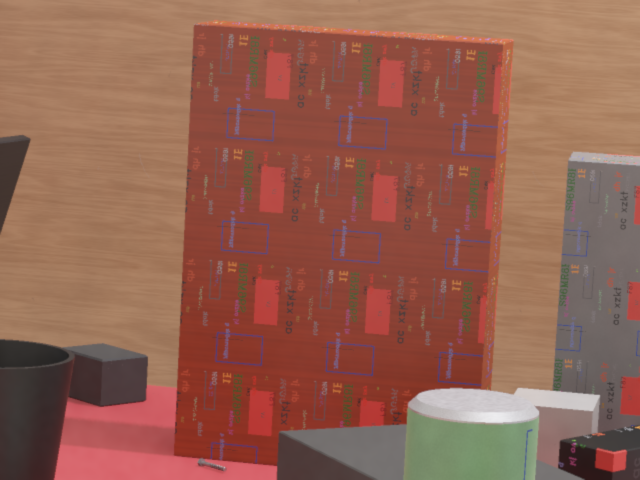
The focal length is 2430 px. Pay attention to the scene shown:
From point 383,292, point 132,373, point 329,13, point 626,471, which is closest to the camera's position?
point 626,471

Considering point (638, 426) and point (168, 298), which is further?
point (168, 298)

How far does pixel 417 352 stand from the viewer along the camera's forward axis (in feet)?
5.123

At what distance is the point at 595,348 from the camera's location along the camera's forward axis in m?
1.632

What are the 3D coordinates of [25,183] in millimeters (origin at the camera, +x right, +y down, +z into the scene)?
(-252, -48, 2081)

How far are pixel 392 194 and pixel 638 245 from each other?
0.182 meters

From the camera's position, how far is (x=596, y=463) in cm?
146.4

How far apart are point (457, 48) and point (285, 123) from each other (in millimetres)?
121

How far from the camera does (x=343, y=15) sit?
78.72 inches

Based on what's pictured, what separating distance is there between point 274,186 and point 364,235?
66 millimetres

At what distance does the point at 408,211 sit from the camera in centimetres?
155.1

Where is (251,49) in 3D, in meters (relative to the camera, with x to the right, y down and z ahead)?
(-0.044, -0.122, 1.558)

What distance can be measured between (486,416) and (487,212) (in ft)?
1.195

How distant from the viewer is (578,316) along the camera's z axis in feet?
5.352

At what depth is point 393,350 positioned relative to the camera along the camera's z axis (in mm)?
1564

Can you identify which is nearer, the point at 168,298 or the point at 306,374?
the point at 306,374

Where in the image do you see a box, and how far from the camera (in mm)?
(335, 229), 1562 mm

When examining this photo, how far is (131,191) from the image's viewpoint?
6.758 ft
